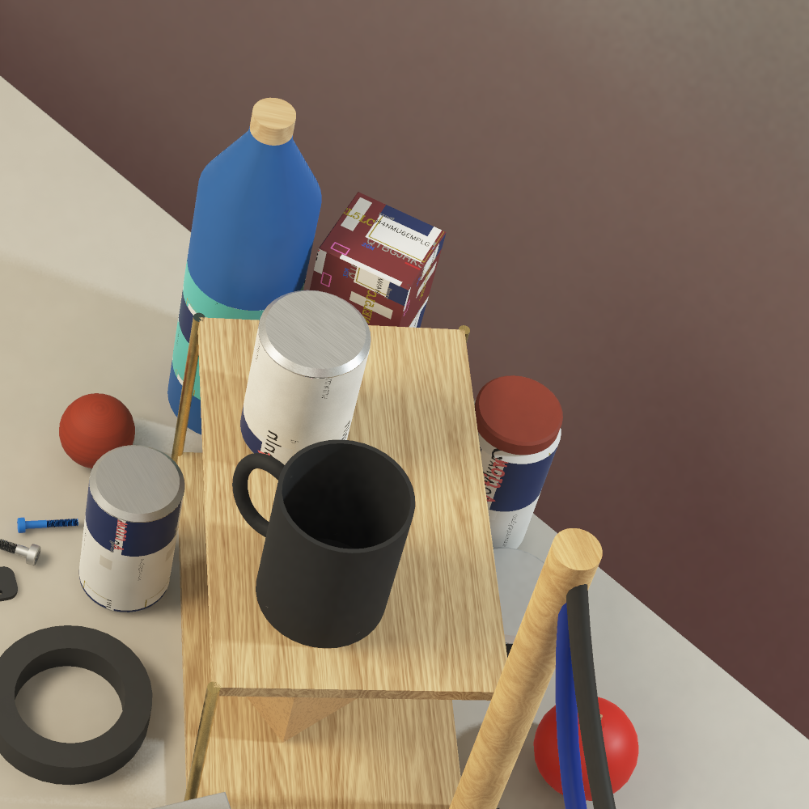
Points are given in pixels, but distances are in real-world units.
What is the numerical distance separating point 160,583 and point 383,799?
0.735 ft

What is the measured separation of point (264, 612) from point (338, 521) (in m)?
0.079

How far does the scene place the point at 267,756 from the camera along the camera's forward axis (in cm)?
160.5

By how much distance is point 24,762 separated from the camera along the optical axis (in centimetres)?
156.5

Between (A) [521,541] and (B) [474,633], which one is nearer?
(B) [474,633]

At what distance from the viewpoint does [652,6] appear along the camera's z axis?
1850 millimetres

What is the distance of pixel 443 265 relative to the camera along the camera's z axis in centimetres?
221.3

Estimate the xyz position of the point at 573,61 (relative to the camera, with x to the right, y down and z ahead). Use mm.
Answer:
(142, -290, 1945)

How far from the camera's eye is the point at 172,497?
1.590 meters

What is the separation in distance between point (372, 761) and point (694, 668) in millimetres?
268

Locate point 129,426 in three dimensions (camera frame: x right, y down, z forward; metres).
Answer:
(-0.205, 0.017, 1.721)

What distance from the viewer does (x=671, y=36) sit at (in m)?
1.853

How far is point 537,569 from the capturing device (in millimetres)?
1715

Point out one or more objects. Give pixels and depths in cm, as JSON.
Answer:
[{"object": "ball", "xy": [95, 428], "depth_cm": 170.3}]

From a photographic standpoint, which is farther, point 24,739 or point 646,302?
point 646,302

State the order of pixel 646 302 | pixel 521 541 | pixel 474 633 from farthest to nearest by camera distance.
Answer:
pixel 646 302, pixel 521 541, pixel 474 633

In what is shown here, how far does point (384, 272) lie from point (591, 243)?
447 millimetres

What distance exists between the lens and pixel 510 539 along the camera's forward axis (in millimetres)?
1735
